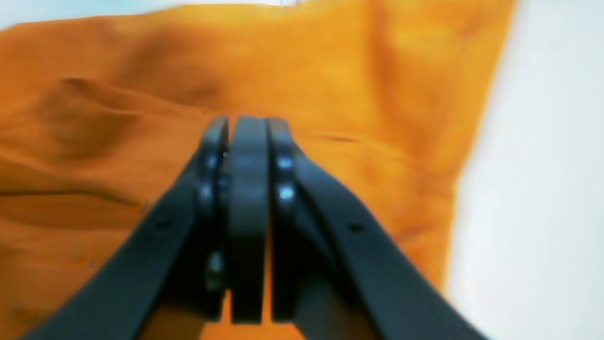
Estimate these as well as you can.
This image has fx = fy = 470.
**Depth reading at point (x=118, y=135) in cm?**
From the look of it, point (x=118, y=135) is 20.2 cm from the camera.

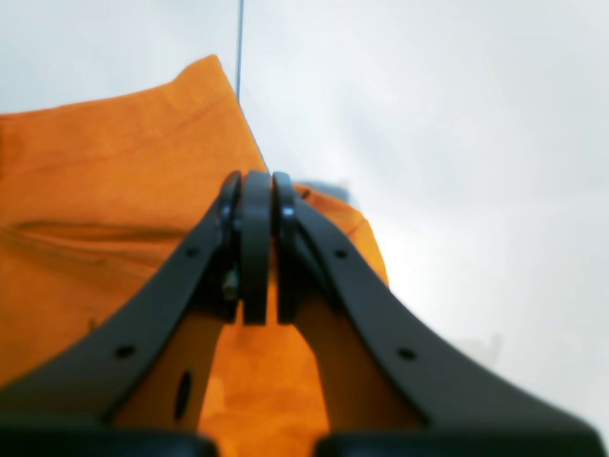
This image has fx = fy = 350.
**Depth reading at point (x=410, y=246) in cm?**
From the look of it, point (x=410, y=246) is 14.6 cm from the camera.

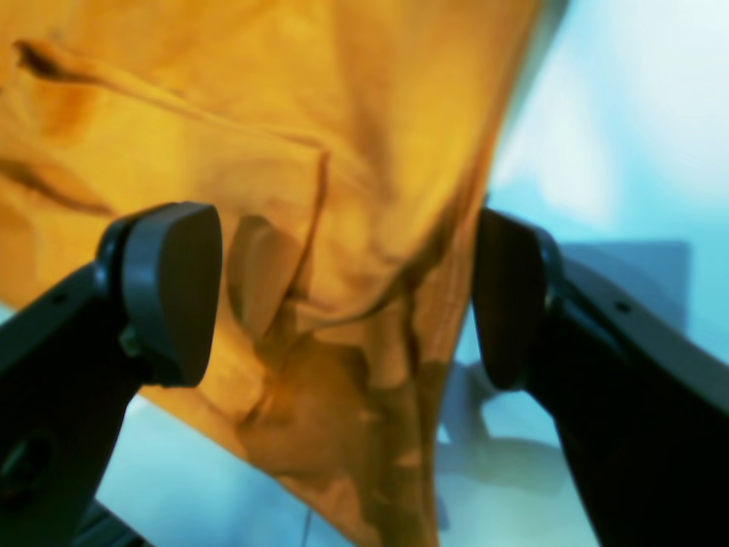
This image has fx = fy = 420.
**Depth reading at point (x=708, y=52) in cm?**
From the look of it, point (x=708, y=52) is 8.6 cm from the camera.

